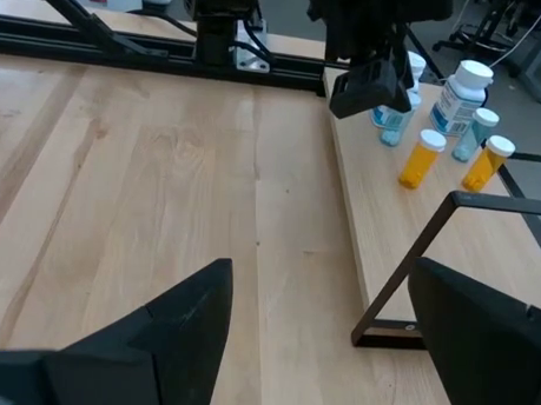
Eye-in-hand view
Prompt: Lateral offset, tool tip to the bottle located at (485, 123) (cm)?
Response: 21.0 cm to the right to line up with the bottle located at (485, 123).

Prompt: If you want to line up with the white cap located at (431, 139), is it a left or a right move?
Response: Right, no doubt.

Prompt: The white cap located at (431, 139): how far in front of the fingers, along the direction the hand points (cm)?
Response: Estimated 27.1 cm.

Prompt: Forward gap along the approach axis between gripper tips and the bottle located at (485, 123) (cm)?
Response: 32.7 cm.

